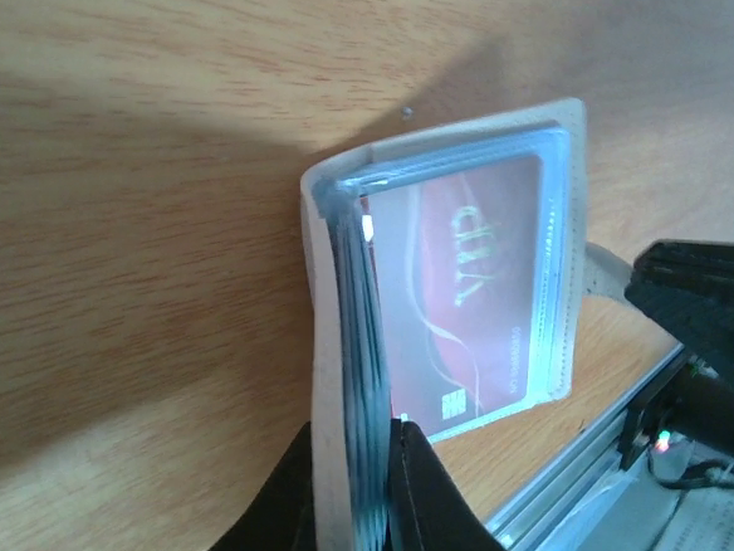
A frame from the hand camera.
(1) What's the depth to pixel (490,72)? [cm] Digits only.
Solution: 14.7
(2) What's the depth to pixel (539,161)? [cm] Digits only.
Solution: 12.7
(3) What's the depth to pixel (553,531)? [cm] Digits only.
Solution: 35.0
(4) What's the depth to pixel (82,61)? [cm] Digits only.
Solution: 7.6
